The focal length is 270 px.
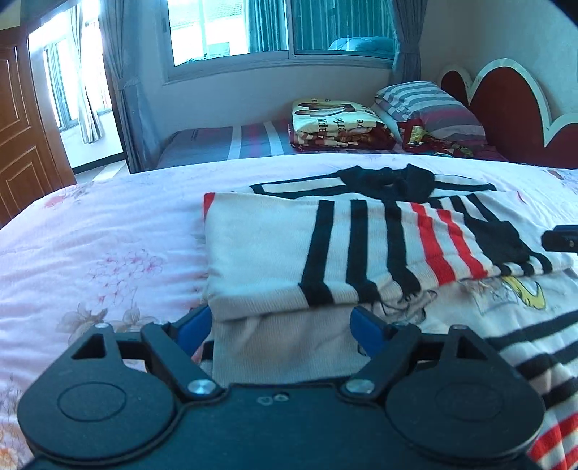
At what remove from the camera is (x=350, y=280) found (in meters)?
0.21

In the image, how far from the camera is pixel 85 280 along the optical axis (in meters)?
0.24

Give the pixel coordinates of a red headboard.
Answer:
(506, 105)

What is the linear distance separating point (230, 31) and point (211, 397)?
2086 millimetres

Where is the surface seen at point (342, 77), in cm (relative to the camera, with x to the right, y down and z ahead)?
(40.0, -112.3, 150.9)

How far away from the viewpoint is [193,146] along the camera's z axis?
1373 mm

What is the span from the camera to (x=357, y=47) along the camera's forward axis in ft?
5.33

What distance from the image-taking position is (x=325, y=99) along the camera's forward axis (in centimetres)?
158.2

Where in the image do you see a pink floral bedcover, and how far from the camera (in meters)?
(90,260), 0.261 meters

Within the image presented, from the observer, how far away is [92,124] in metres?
2.49

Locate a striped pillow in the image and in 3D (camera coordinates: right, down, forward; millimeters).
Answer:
[426,105], at (770, -746, 1138)

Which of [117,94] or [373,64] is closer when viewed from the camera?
[117,94]

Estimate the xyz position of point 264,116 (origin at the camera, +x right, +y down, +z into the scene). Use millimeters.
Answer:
(-119, -845, 1626)

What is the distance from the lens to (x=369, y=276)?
0.21 meters

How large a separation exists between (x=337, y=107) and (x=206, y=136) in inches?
31.13

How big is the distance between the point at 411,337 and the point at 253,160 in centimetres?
42.4

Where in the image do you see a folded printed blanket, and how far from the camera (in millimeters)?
[336,123], 1116 millimeters

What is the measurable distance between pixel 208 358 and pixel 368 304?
5.07 inches

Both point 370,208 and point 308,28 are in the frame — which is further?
point 308,28

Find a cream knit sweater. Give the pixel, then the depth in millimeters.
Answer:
[275,246], 256 millimeters

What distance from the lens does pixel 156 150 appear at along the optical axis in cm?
159.0

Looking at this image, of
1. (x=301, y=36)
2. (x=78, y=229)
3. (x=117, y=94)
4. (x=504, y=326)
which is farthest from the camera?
(x=301, y=36)
